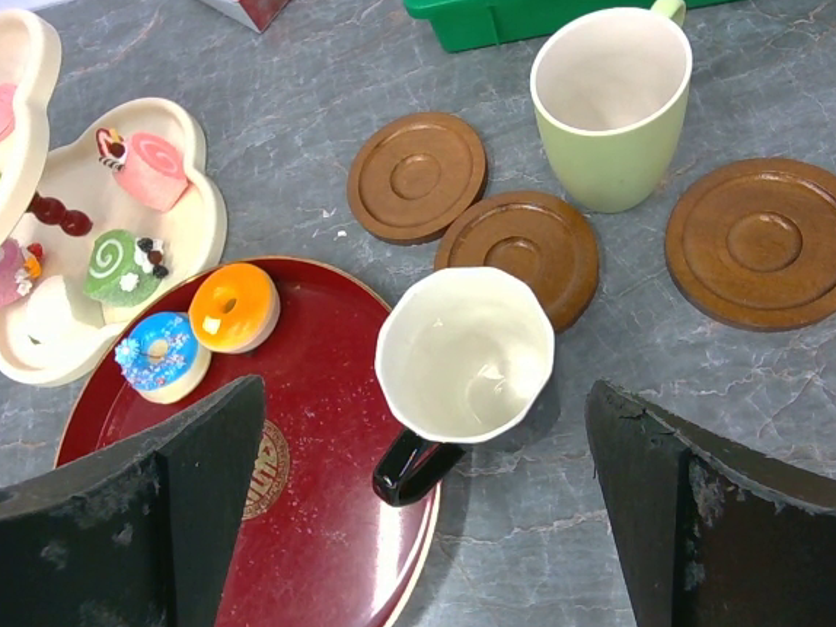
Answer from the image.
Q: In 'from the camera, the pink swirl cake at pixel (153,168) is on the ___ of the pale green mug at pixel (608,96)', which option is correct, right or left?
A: left
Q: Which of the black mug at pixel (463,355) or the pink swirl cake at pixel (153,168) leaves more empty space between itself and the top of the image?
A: the black mug
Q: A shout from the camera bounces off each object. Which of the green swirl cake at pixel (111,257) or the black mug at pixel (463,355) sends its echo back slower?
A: the green swirl cake
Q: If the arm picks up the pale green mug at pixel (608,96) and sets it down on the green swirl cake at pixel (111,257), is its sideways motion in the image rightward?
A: no
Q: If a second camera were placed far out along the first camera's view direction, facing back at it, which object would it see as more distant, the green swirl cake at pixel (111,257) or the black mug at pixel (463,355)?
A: the black mug
